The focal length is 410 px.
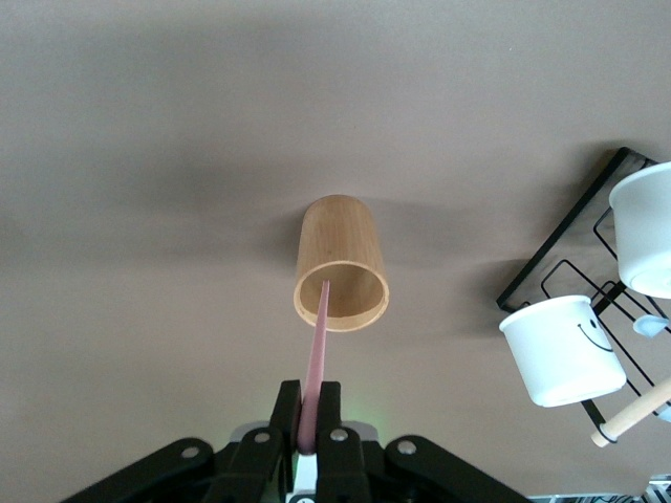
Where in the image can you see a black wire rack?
[571, 261]

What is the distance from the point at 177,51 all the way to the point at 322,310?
0.276 m

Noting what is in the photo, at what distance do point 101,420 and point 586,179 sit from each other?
762 millimetres

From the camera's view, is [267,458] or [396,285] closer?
[267,458]

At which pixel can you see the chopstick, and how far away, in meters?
[315,356], 0.186 meters

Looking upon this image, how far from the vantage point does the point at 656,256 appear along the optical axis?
308 millimetres

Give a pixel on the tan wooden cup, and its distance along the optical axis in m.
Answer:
[342,261], 0.329 m

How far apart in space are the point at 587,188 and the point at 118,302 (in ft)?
1.864

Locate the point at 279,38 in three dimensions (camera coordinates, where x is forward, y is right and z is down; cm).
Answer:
(35.2, -5.1, -18.8)

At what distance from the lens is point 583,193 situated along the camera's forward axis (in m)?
0.439

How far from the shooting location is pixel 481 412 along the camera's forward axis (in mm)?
651

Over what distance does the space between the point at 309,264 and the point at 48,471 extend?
0.722 meters

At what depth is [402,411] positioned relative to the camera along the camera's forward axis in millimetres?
645

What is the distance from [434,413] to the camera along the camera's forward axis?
0.650 metres

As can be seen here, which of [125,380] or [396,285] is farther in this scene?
[125,380]

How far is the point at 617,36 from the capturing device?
0.355 m

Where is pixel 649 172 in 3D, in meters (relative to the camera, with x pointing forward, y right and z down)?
(0.333, 0.259, -0.067)

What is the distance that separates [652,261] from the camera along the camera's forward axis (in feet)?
1.017

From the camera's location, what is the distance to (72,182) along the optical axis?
0.420 m
